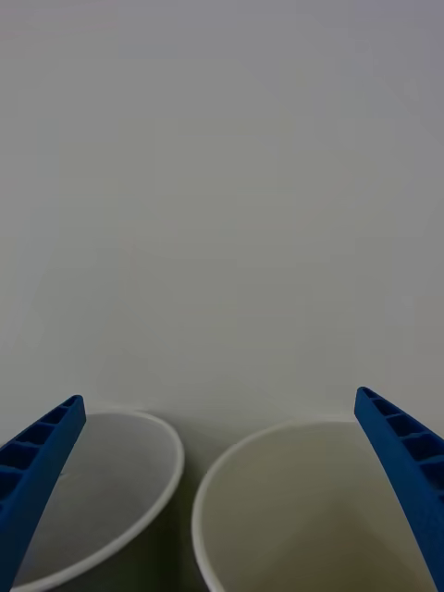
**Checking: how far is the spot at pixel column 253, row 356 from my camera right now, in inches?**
13.6

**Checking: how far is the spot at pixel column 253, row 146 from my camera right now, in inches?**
12.8

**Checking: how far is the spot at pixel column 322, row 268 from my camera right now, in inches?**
12.8

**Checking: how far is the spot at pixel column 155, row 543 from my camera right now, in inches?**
10.0

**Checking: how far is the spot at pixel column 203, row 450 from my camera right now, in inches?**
14.6

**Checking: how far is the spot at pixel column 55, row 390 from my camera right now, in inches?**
15.8

